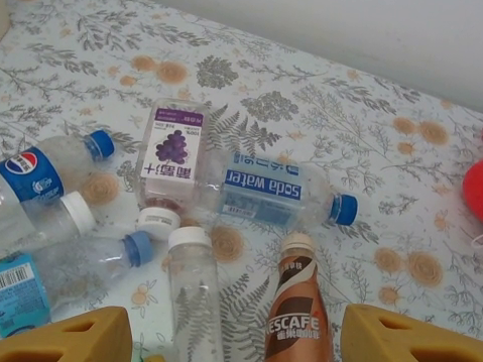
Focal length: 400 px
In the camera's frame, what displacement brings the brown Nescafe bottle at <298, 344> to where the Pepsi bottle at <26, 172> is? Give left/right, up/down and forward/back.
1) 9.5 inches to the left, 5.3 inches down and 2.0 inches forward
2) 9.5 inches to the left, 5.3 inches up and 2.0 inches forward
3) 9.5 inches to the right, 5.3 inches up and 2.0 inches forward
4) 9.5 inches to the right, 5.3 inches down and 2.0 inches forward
2)
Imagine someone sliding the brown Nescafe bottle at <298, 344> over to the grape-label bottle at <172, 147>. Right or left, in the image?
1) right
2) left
2)
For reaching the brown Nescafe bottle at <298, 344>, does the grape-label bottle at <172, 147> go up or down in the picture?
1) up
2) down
2)
